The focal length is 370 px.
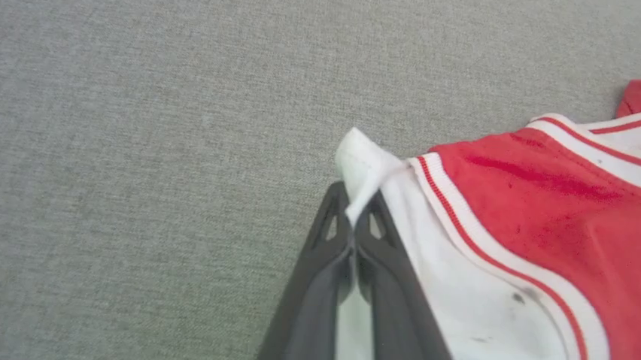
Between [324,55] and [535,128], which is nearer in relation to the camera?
[535,128]

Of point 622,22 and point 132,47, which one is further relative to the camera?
point 622,22

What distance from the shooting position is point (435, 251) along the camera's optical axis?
133 millimetres

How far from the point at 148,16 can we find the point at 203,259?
132 millimetres

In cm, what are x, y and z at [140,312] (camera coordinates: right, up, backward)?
(-6.2, -4.5, -13.0)

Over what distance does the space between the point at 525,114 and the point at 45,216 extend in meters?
0.222

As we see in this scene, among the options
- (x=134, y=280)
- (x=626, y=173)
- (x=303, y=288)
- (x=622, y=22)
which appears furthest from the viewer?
(x=622, y=22)

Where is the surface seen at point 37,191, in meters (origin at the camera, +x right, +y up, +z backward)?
(-0.108, -0.004, -0.143)

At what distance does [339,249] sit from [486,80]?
16.2 centimetres

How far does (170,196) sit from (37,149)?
58mm

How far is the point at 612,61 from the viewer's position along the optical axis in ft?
0.727

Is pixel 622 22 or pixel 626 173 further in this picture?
pixel 622 22

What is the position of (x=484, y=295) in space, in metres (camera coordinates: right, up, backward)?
(0.056, -0.040, -0.123)

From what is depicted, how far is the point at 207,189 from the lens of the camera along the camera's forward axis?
150 millimetres

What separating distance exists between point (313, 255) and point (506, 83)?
0.172 metres

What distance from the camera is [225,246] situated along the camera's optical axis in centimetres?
14.1

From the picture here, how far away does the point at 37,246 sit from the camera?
0.442 feet

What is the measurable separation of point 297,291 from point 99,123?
132mm

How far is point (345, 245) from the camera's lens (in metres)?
0.082

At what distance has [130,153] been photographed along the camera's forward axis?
153 millimetres

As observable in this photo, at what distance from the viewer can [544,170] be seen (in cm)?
15.3

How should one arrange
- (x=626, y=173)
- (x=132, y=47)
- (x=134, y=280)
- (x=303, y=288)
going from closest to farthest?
1. (x=303, y=288)
2. (x=134, y=280)
3. (x=626, y=173)
4. (x=132, y=47)

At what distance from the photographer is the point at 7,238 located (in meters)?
0.135
